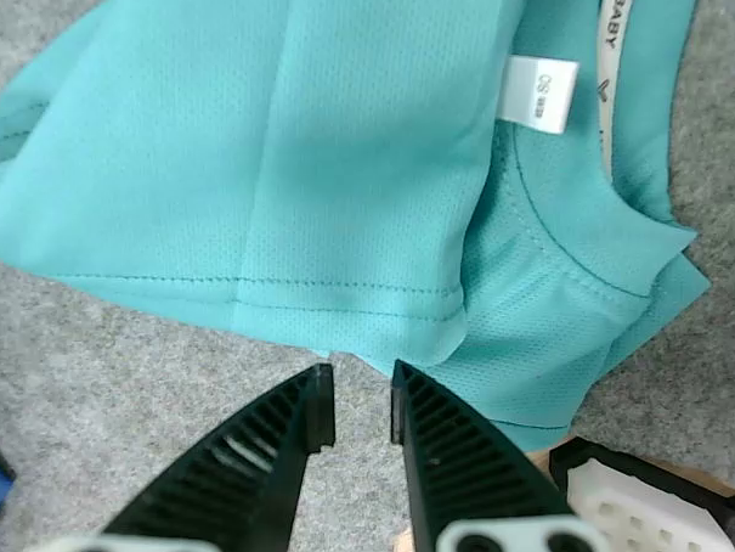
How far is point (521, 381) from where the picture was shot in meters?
0.164

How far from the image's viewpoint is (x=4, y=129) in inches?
5.87

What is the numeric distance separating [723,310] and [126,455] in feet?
0.642

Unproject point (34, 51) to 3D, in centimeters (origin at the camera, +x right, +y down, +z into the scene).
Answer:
(-8.9, -6.0, 14.7)

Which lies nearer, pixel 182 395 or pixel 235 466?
pixel 235 466

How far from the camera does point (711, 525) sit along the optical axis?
0.181 meters

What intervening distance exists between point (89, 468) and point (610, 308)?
0.584ft

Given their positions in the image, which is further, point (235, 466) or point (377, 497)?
point (377, 497)

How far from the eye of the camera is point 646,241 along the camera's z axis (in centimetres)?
15.3

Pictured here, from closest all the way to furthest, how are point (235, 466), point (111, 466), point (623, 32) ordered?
point (235, 466) → point (623, 32) → point (111, 466)

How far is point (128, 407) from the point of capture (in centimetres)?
18.2

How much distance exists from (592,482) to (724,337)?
60 millimetres

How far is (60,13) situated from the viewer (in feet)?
0.469

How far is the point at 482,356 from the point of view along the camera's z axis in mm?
162

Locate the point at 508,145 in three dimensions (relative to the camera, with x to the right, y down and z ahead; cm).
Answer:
(3.7, -3.4, 14.7)

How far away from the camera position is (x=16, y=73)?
0.487 ft

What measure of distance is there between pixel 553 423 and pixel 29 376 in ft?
0.552

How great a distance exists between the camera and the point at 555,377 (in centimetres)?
16.5

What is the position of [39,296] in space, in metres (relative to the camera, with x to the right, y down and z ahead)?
(-0.101, 0.006, 0.170)

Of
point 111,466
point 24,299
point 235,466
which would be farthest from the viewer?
point 111,466

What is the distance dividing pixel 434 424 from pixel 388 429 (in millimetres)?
82

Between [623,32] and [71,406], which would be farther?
[71,406]

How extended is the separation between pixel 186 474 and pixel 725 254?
0.153 meters
